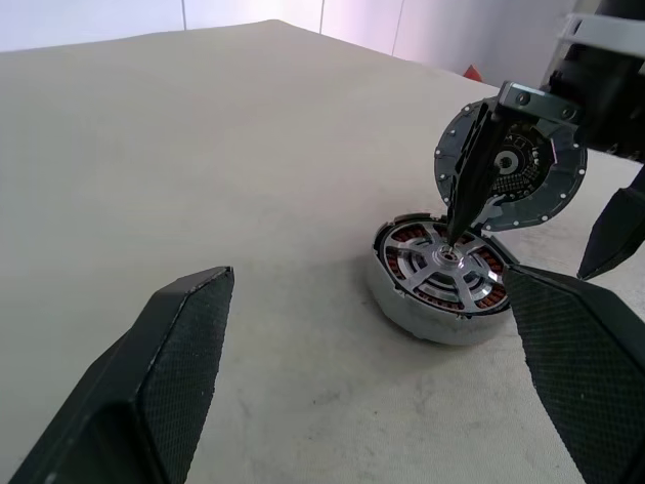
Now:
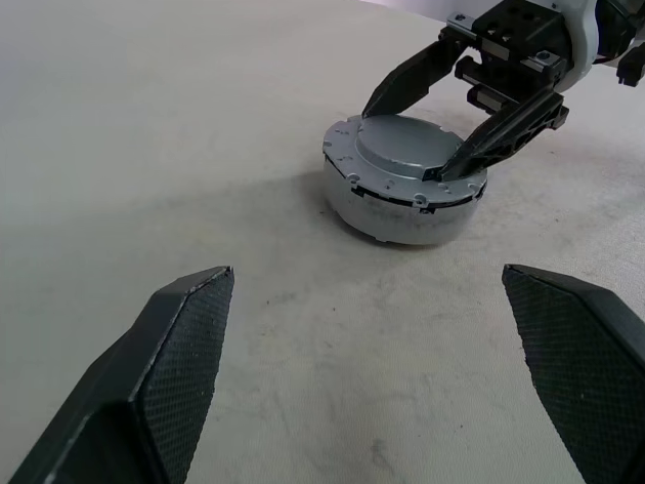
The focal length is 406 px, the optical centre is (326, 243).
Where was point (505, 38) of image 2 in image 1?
moved
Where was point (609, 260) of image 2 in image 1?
out of view
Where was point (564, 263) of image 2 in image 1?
hidden
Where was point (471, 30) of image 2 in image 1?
moved
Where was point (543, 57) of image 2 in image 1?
moved
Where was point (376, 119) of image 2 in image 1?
moved
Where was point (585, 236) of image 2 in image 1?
hidden
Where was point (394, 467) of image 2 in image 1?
out of view
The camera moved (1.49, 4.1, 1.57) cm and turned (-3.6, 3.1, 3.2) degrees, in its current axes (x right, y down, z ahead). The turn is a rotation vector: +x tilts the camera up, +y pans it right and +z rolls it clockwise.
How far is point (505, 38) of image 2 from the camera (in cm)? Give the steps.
Same point in image 1: it moved, so can't triangulate
Depth by eye ≈ 20.7 cm
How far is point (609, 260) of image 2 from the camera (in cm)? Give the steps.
Same point in image 1: out of view, so can't triangulate
Depth by eye ≈ 25.5 cm
